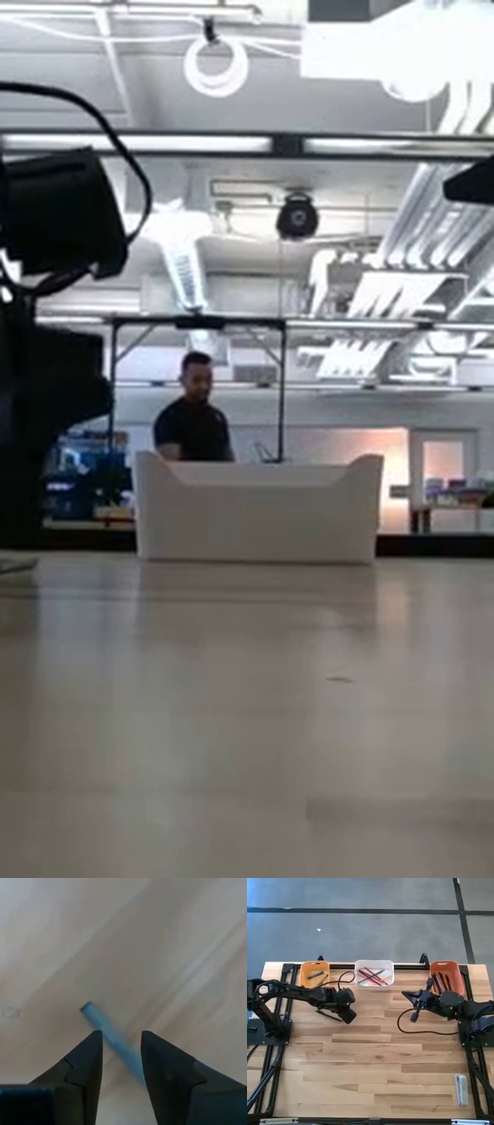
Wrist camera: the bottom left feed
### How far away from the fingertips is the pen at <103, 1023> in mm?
About 20 mm

